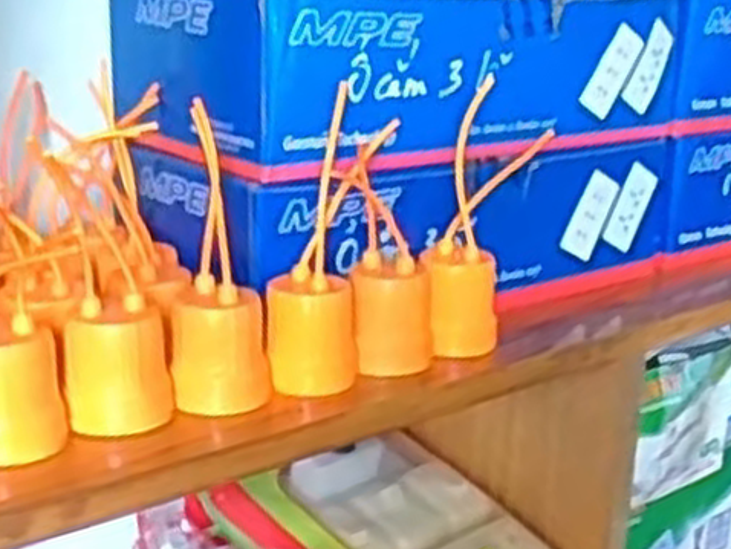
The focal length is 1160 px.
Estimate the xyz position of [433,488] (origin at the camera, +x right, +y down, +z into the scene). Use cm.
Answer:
(4.0, 12.5, 67.1)

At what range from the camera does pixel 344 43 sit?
515 mm

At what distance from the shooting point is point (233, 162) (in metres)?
0.525

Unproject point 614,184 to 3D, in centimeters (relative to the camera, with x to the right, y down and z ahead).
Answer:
(14.3, -5.2, 66.1)

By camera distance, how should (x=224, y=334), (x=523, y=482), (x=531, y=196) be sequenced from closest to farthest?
1. (x=224, y=334)
2. (x=531, y=196)
3. (x=523, y=482)

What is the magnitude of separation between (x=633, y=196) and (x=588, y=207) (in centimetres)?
3.9

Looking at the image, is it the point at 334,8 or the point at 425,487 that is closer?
the point at 334,8

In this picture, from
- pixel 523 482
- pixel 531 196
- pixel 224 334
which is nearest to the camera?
pixel 224 334

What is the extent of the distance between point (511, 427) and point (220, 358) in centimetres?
25.7

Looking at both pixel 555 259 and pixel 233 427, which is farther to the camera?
pixel 555 259

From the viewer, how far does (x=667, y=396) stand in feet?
2.283

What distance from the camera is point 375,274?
54.2 cm

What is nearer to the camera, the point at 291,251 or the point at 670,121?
the point at 291,251

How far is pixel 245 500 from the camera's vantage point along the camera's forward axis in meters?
0.653

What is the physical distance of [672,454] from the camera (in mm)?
736

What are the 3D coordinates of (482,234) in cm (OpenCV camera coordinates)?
(6.1, -2.1, 60.2)

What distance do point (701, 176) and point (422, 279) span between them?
260 mm

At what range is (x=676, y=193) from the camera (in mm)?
713

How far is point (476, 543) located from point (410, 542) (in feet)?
0.129

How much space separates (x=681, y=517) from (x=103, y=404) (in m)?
0.512

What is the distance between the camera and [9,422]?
43.7 centimetres

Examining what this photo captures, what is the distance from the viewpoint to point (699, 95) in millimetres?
709

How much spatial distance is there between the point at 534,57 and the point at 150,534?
0.343 meters
